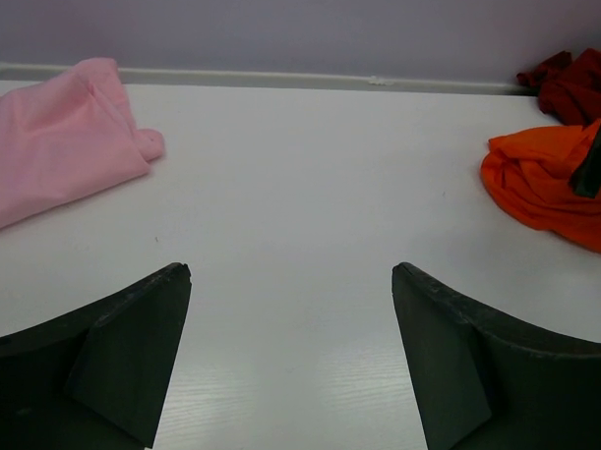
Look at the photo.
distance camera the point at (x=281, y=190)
About 476 millimetres.

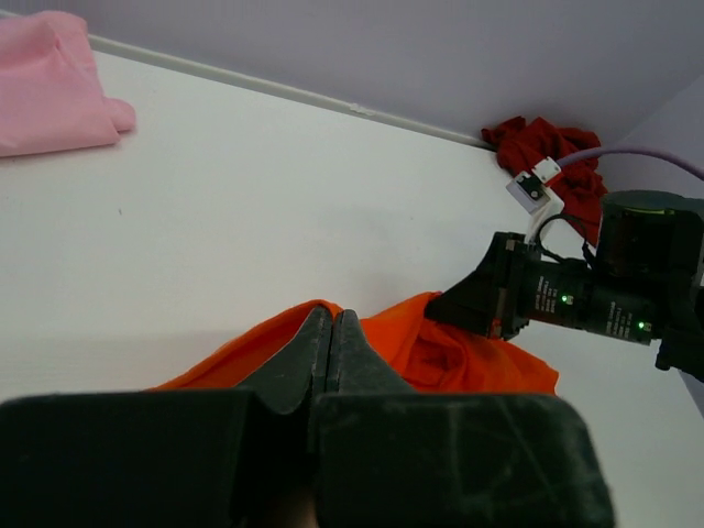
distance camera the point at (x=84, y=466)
About 31 millimetres.

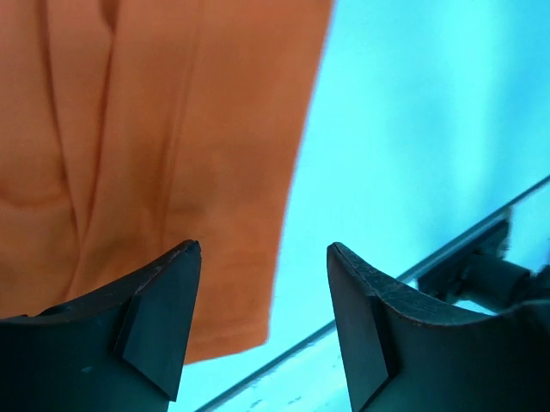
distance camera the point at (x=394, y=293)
About 86 millimetres.

